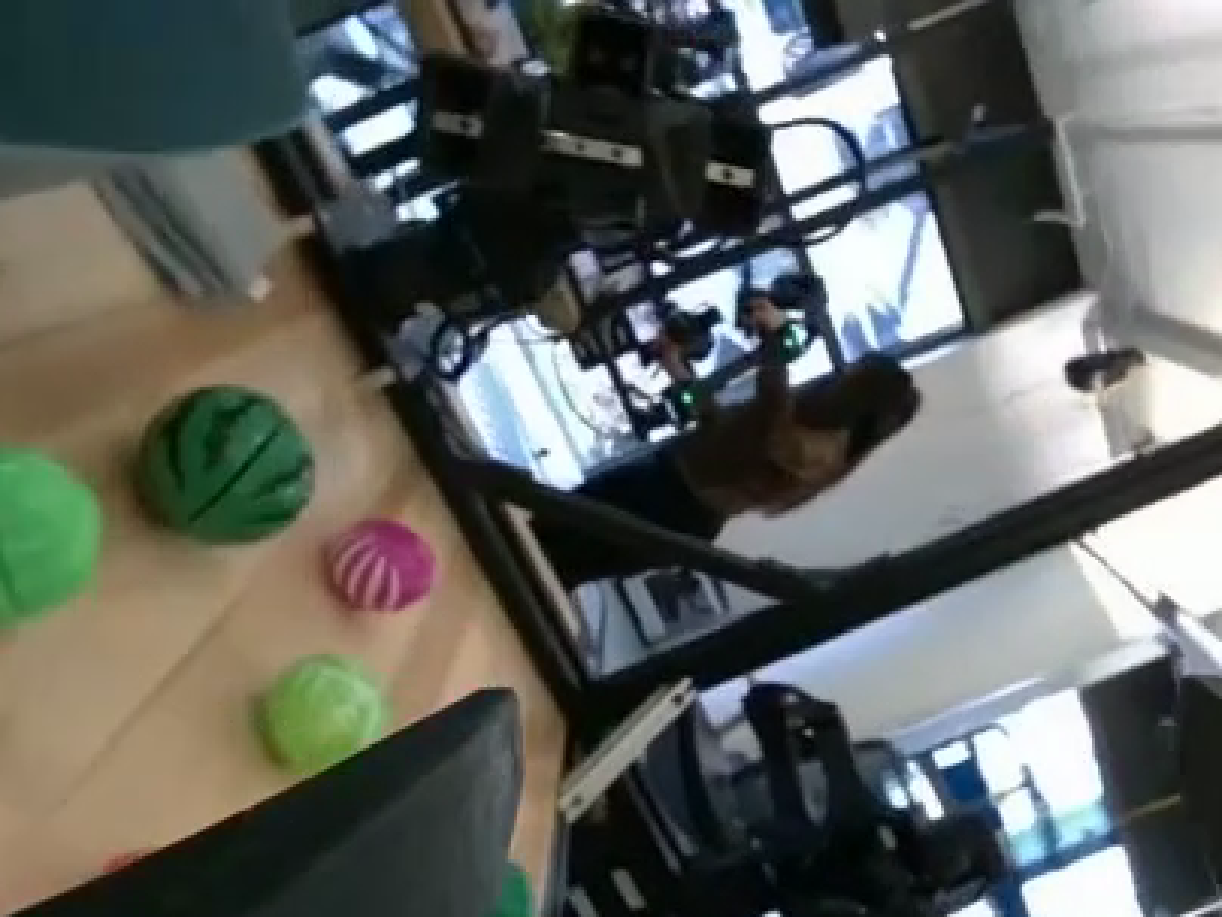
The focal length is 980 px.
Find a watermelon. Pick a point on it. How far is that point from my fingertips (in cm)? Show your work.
Where the fingertips would meet: at (844, 727), depth ~ 11.0 cm
Watermelon: at (225, 458), depth ~ 36.8 cm
Forward = object depth - fingertip depth = 36.8 - 11.0 = 25.8 cm
Right of the fingertips ~ -20.9 cm
Down from the fingertips ~ -5.6 cm
Straight-line distance = sqrt(forward**2 + right**2 + down**2) = sqrt(25.8**2 + (-20.9)**2 + (-5.6)**2) = 33.7 cm
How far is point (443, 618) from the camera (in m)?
0.643
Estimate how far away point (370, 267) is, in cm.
67.8
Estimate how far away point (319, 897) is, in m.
0.067
